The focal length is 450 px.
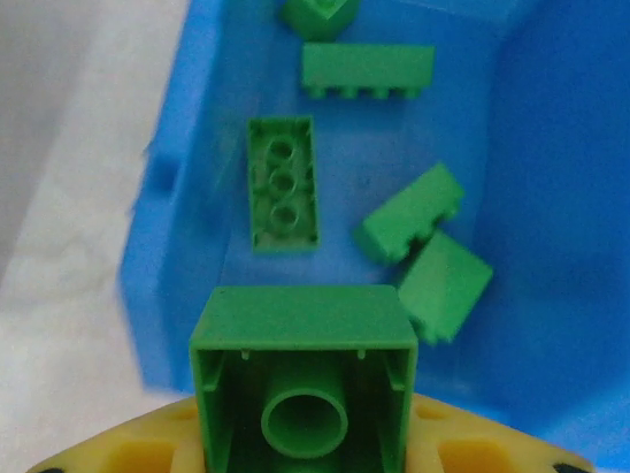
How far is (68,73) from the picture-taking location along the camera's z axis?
9.39 inches

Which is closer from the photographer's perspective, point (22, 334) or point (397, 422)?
point (397, 422)

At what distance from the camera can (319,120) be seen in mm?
243

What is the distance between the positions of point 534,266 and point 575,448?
6.8cm

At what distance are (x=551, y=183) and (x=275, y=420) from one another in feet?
0.521

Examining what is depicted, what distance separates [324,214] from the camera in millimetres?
235

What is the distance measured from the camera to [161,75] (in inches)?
9.60

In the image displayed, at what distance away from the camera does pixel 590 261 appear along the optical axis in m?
0.153

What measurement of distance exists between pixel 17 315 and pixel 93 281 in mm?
39

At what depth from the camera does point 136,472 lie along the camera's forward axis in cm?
6.9

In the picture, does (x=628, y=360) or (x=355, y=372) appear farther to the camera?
(x=628, y=360)

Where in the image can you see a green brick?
[302,350]

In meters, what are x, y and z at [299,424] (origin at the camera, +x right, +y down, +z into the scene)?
(-0.003, 0.032, 0.076)

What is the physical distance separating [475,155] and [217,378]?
21.6 cm

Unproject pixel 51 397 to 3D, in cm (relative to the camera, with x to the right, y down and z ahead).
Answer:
(-12.7, 7.7, 20.9)

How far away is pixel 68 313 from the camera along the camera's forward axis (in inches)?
8.54

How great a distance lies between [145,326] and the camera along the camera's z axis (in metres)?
0.128

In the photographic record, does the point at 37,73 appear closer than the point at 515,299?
No
